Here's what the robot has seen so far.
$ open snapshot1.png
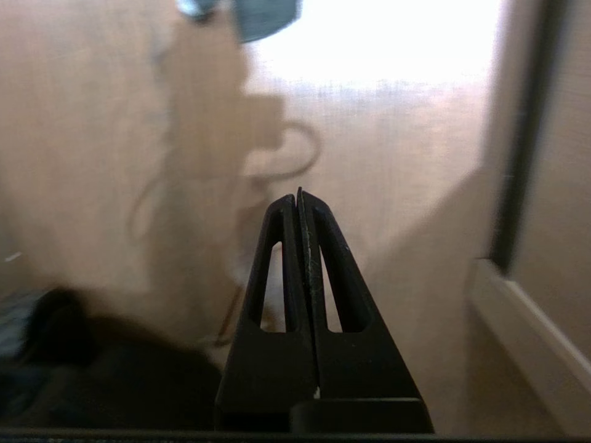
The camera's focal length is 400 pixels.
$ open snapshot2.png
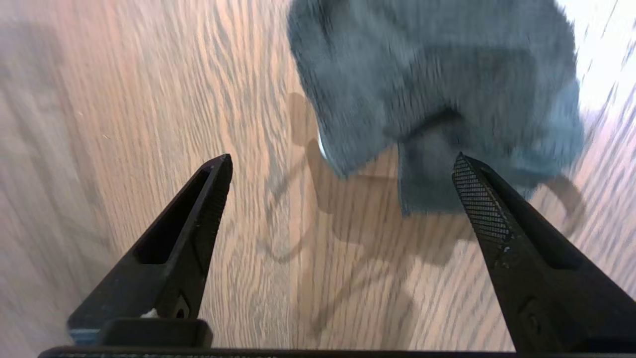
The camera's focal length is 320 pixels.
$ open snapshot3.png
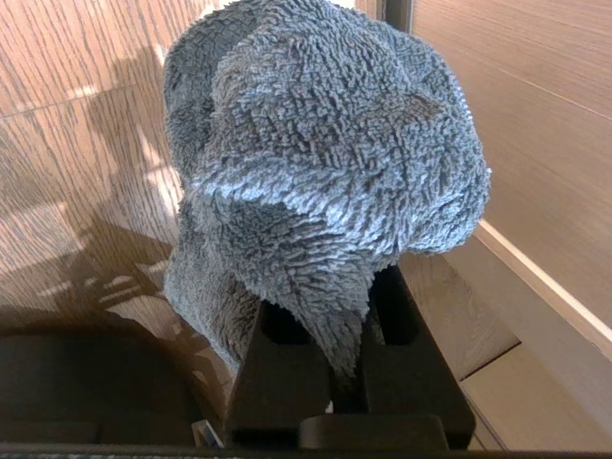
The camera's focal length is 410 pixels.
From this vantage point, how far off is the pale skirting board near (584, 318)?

284 mm.

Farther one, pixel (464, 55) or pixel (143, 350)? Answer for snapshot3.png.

Pixel (143, 350).

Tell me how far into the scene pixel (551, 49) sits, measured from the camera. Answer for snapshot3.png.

252 mm.

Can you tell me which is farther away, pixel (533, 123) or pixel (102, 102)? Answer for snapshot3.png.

Pixel (102, 102).

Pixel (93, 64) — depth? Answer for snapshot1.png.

409 mm.

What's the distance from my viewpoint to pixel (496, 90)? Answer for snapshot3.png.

302 mm.

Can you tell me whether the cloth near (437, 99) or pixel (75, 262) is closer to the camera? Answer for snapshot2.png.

The cloth near (437, 99).

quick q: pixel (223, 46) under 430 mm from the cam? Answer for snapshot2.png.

Yes.

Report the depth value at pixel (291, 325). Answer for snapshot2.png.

307 mm.

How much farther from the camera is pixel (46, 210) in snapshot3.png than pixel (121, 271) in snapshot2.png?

340 mm.

